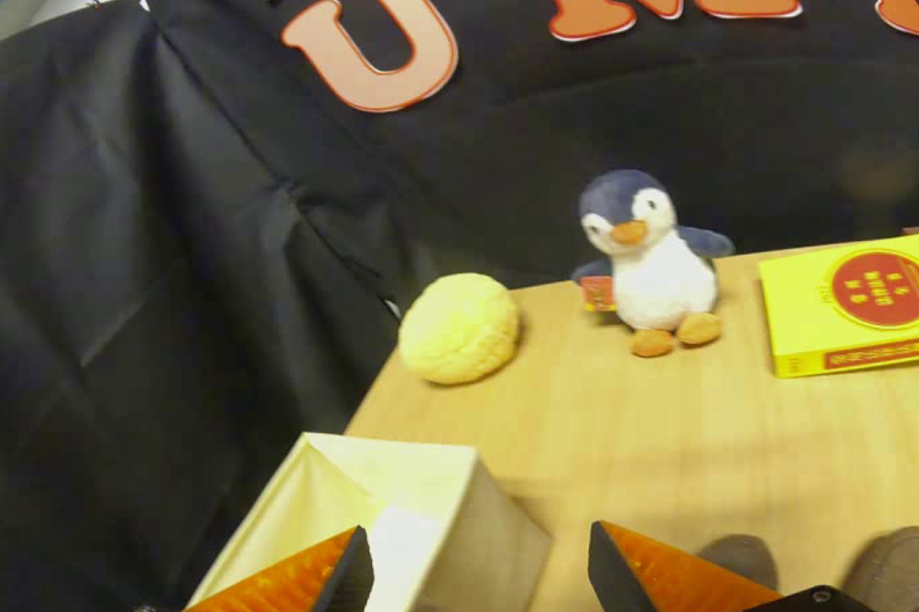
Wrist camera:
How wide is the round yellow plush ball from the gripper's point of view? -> In reality, the round yellow plush ball is 146 millimetres wide.
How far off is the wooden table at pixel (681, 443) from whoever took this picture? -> In this image, the depth of the wooden table is roughly 387 millimetres.
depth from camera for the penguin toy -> Looking through the camera, the penguin toy is about 443 millimetres away.
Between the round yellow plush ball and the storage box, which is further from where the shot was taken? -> In terms of distance to the camera, between the storage box and the round yellow plush ball the larger belongs to the round yellow plush ball.
